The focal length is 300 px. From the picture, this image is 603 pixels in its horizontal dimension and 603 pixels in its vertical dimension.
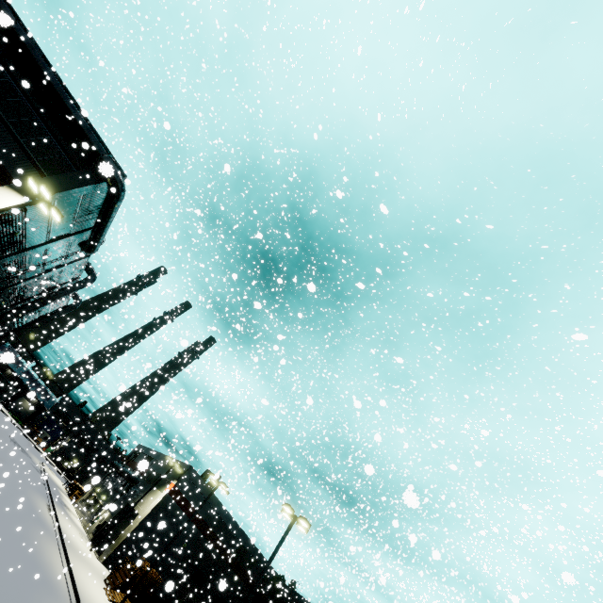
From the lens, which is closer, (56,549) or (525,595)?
(525,595)

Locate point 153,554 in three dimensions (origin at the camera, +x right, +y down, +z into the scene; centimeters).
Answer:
(-1577, 2688, 3203)

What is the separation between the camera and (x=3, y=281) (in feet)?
80.6

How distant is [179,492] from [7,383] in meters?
23.5

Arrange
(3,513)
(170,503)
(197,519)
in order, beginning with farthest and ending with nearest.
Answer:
(197,519), (170,503), (3,513)

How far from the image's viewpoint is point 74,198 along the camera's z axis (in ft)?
64.4

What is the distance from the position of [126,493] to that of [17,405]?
2449 inches

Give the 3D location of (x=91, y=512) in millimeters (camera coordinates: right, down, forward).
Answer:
(-28073, 28199, 40375)

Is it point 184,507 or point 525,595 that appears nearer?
point 525,595

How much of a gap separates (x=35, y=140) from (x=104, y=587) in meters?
31.2

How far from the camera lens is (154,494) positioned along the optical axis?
3559 cm

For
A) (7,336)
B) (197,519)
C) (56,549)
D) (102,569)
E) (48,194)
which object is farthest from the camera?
(7,336)

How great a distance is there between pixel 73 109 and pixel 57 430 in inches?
3400

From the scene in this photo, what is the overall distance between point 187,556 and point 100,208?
1482 inches

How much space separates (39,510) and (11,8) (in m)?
36.5

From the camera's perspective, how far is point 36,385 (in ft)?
256

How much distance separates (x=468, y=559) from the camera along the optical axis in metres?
14.1

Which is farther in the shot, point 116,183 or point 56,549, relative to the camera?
point 56,549

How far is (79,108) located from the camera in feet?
62.6

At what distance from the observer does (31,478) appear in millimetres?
33969

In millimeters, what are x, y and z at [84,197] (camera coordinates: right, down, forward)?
(-14361, -6885, 19938)

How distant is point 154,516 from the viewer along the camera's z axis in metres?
32.7

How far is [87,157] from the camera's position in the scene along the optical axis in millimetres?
18906
